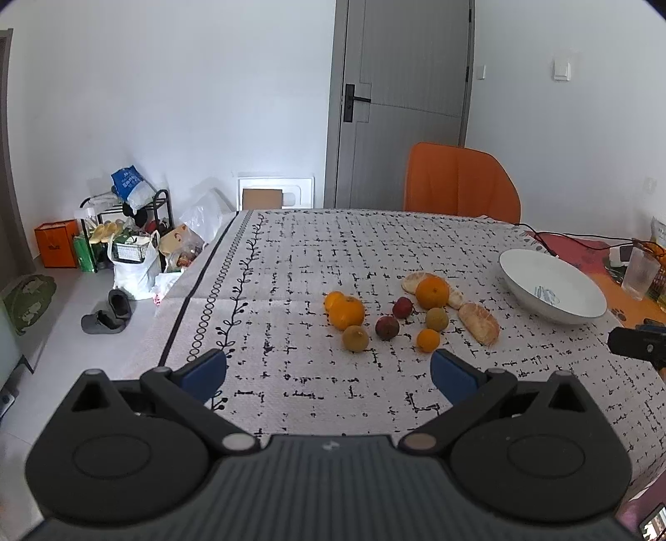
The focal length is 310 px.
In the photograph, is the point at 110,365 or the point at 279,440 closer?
the point at 279,440

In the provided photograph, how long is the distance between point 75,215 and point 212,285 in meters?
1.987

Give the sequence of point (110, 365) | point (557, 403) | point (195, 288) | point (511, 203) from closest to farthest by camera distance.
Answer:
point (557, 403), point (195, 288), point (511, 203), point (110, 365)

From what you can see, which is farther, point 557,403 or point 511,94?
point 511,94

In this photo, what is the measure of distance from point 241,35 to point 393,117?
104.1cm

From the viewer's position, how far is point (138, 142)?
1.541 m

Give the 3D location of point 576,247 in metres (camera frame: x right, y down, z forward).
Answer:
(0.681, -0.086, 0.658)

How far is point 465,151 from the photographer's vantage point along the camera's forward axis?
95.7cm

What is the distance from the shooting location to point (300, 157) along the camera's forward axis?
1737 mm

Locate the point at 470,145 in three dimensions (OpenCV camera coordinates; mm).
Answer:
(876, -833, 1673)

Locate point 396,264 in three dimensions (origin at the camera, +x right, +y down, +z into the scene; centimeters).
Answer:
(10.0, -2.2, 46.8)

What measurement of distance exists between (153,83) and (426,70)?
165.6 centimetres

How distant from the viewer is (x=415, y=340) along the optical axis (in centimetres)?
32.9

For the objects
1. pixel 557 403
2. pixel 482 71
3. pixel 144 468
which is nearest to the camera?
pixel 144 468

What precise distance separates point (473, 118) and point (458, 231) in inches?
57.75

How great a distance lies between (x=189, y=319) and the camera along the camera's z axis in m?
0.331

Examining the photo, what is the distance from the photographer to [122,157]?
1.568 m

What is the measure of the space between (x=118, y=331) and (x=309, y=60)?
1.801m

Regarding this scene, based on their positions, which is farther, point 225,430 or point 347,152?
point 347,152

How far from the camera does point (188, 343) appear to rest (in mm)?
298

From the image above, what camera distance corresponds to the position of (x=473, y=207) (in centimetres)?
97.4

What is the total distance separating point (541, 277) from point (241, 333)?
488mm

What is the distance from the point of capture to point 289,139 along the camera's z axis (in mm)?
1675
